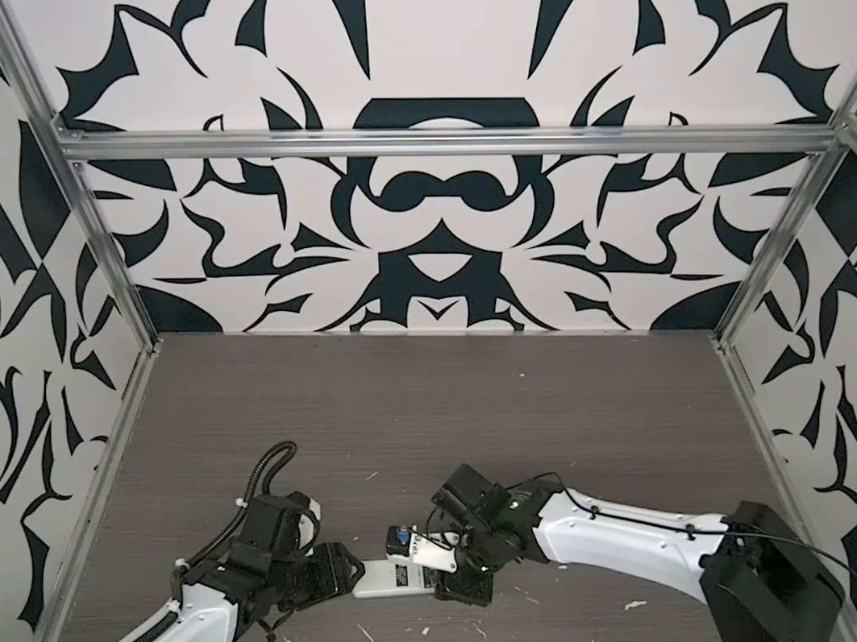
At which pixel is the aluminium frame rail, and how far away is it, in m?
(464, 144), 0.935 m
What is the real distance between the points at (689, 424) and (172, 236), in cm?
99.9
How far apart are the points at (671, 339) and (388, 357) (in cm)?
57.6
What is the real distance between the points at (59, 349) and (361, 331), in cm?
55.0
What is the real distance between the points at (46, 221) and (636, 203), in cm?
98.1
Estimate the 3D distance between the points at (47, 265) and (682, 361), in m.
1.148
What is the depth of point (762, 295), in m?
1.161
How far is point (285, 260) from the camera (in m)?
1.135
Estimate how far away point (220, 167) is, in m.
0.991
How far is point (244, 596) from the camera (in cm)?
61.9
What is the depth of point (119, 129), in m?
0.944
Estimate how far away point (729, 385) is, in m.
1.186
